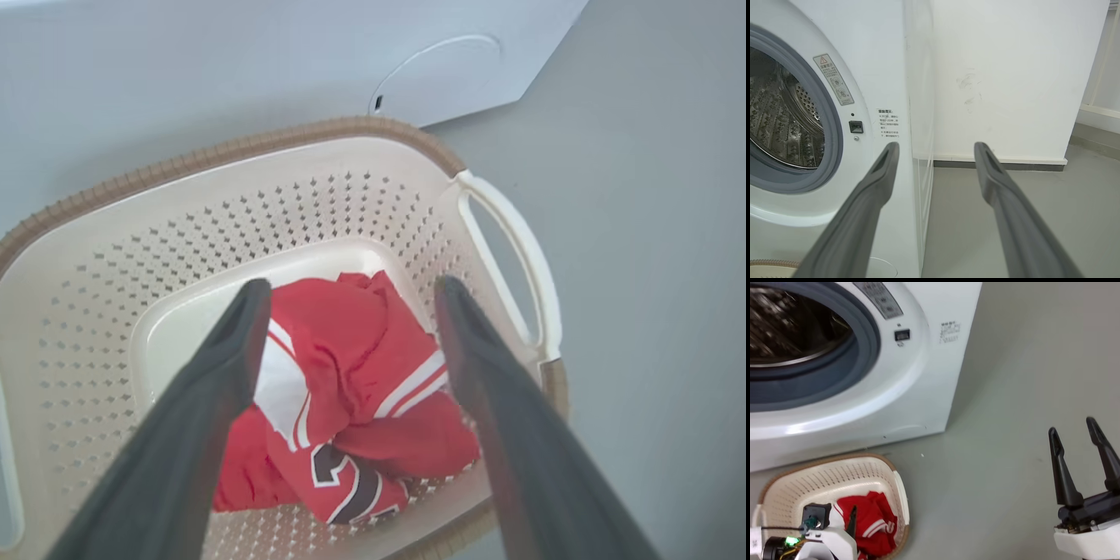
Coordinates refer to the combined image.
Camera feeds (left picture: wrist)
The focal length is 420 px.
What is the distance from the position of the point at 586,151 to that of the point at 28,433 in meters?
0.515

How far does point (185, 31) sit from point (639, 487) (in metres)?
0.459

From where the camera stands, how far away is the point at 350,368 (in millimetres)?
241

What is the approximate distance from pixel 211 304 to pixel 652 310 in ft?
1.309

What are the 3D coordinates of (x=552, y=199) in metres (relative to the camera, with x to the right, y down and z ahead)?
(0.178, -0.081, 0.420)

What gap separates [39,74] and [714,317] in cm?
54.2

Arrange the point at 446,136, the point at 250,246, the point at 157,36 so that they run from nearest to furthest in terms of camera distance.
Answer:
the point at 157,36
the point at 250,246
the point at 446,136

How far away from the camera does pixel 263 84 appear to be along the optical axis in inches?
10.07

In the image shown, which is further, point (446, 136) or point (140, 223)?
point (446, 136)

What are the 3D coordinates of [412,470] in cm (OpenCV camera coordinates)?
(2.2, 10.6, 24.0)

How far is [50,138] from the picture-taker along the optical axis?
23.9 centimetres

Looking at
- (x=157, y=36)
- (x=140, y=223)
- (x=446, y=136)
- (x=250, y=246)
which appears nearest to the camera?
(x=157, y=36)

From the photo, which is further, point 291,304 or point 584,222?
point 584,222

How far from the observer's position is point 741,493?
0.355 m

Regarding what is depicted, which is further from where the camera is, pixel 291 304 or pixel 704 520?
pixel 704 520

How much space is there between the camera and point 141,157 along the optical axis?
0.928 ft

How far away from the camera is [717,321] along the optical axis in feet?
1.290

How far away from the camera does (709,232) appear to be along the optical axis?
0.418 m

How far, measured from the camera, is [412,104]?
1.078 feet

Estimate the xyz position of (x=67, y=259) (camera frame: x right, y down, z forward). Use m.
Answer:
(-0.188, -0.012, 0.249)

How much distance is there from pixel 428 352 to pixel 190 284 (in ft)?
0.682

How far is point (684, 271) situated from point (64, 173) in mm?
529

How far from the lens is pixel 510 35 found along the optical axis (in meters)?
0.287
